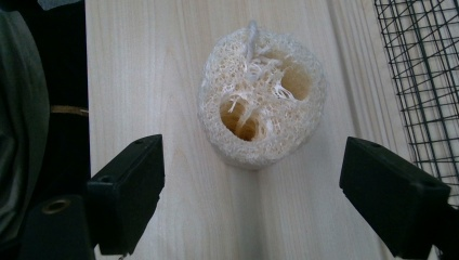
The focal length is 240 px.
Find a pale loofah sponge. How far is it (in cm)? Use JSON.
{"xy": [262, 94], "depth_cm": 10.6}
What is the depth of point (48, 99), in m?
0.287
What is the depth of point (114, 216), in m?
0.064
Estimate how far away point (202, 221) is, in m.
0.176
